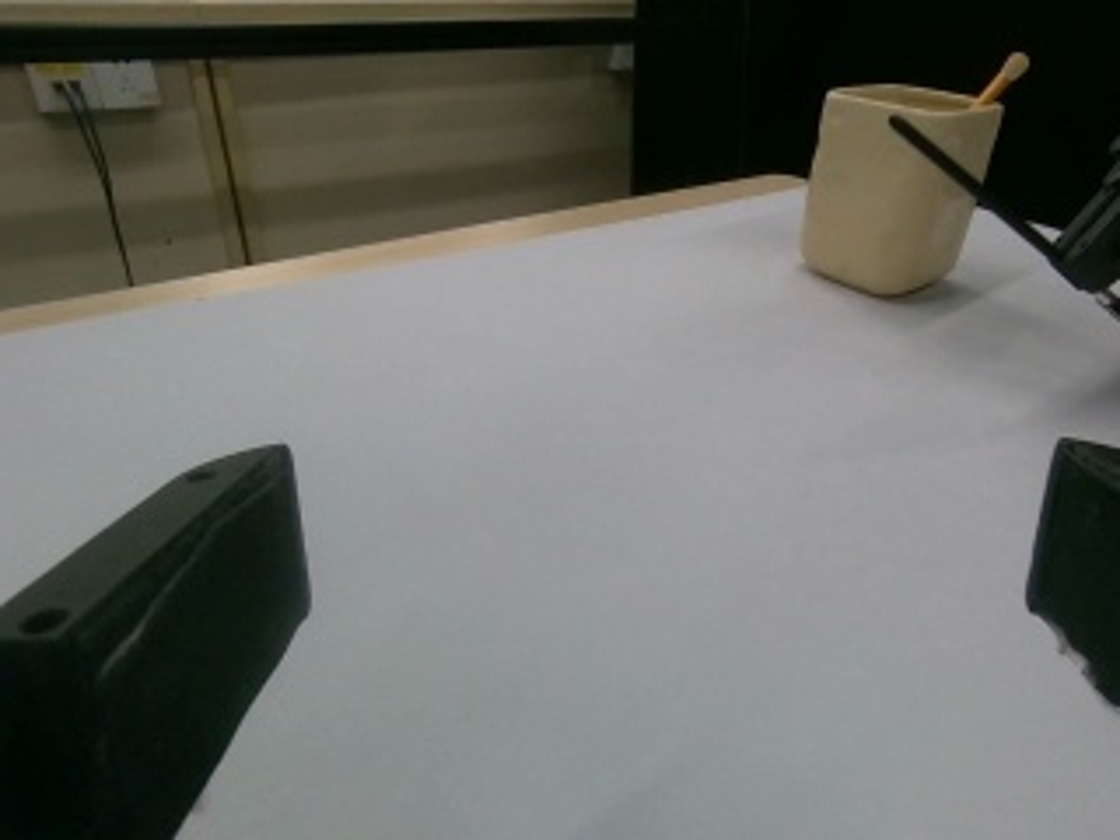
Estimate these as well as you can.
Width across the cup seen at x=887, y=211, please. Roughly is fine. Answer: 10 cm
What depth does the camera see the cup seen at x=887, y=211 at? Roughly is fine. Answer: 44 cm
